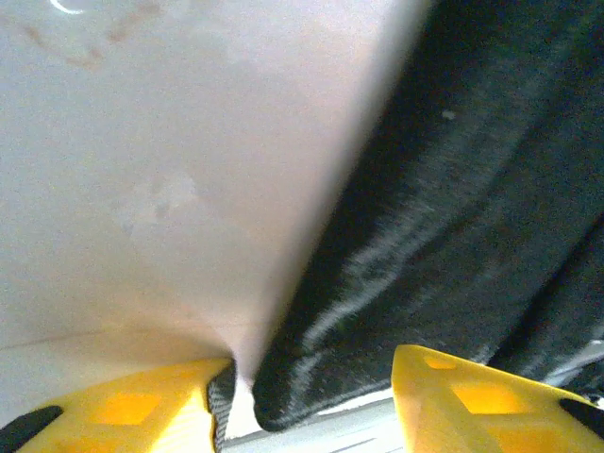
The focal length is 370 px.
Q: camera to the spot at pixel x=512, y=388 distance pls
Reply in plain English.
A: The z-distance from the camera to the spot at pixel x=512, y=388 is 7 centimeters.
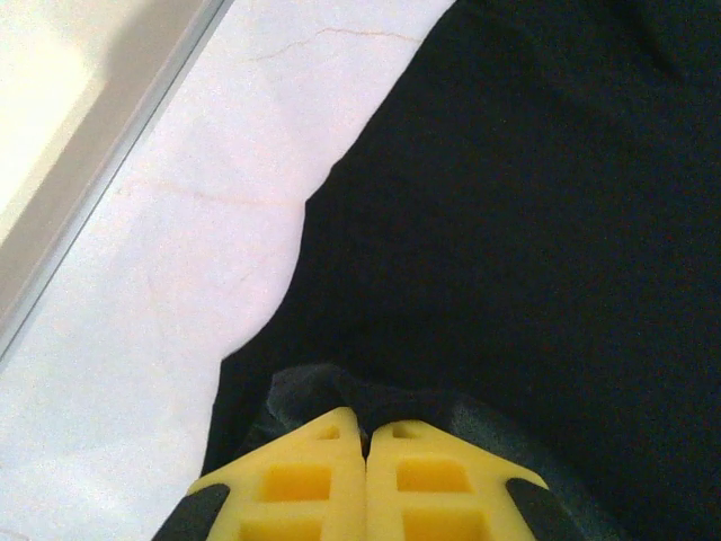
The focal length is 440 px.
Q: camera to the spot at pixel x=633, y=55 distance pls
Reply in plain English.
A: The z-distance from the camera to the spot at pixel x=633, y=55 is 31 centimeters.
